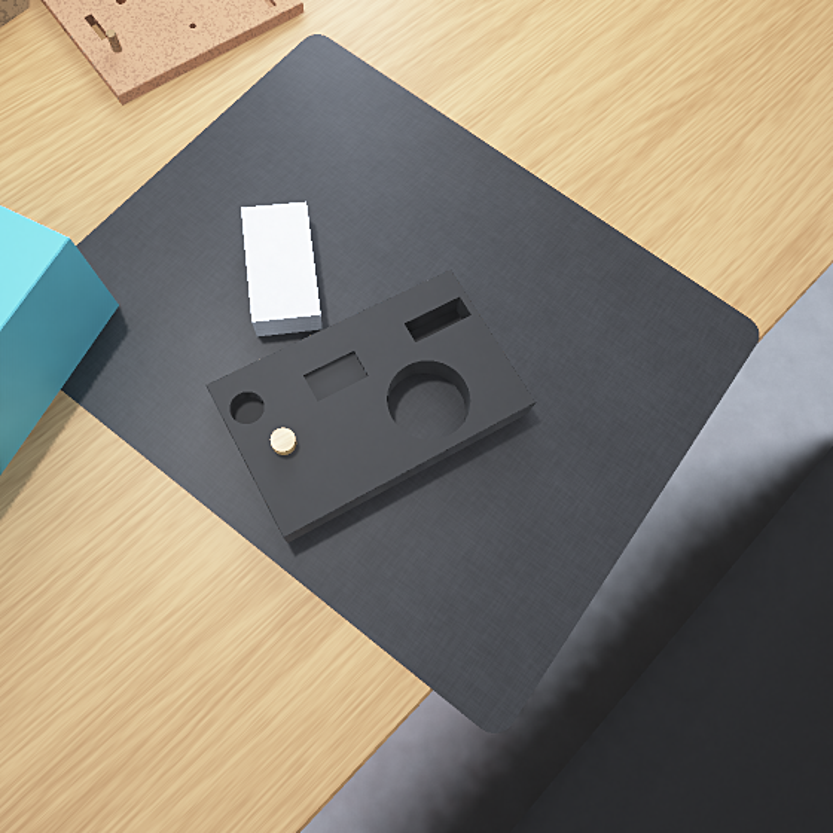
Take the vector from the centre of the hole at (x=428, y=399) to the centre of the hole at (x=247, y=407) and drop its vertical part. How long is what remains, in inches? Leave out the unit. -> 4.5
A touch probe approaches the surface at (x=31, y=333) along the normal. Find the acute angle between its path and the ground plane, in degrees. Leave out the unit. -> 0
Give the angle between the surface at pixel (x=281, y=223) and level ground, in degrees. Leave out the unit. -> 0
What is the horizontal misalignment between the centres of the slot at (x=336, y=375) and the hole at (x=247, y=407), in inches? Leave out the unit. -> 2.3
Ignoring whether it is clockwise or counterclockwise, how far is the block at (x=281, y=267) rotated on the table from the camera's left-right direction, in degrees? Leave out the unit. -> 81
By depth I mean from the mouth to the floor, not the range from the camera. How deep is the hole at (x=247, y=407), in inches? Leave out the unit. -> 0.4
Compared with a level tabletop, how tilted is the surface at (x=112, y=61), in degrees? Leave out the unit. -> 0
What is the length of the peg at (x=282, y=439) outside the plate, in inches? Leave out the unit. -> 0.3
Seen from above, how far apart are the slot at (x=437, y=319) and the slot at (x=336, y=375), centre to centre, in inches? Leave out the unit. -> 3.1
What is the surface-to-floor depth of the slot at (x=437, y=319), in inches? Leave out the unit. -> 0.8
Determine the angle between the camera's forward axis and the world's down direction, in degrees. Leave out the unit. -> 18
